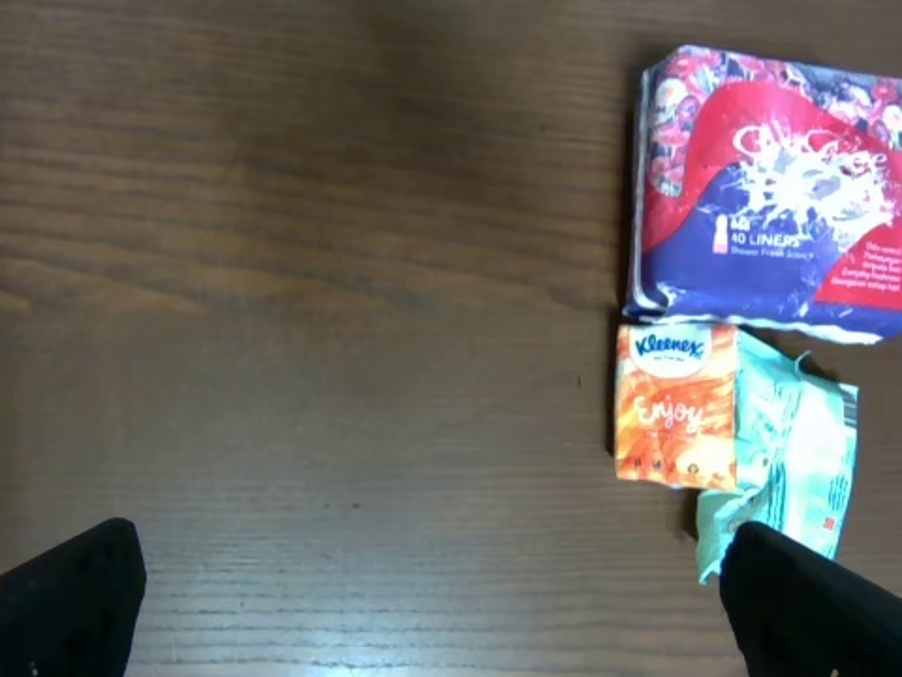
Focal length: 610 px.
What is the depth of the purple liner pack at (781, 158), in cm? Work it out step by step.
Actual span ~ 12.1 cm
Opposite edges: (771, 326), (788, 62)
Span in pixels = sqrt((788 - 771)**2 + (326 - 62)**2) = 265 px
Distance = focal length * actual span / span in pixels = 610 * 12.1 / 265 = 27.9 cm
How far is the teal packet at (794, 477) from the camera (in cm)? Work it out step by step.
Actual span ~ 5.7 cm
Opposite edges: (736, 462), (849, 491)
Span in pixels = sqrt((849 - 736)**2 + (491 - 462)**2) = 117 px
Distance = focal length * actual span / span in pixels = 610 * 5.7 / 117 = 29.7 cm
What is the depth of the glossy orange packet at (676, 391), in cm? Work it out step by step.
Actual span ~ 7.3 cm
Opposite edges: (674, 483), (679, 323)
Span in pixels = sqrt((679 - 674)**2 + (483 - 323)**2) = 160 px
Distance = focal length * actual span / span in pixels = 610 * 7.3 / 160 = 27.8 cm
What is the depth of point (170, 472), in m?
0.274
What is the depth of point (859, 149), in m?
0.274
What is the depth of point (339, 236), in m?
0.294
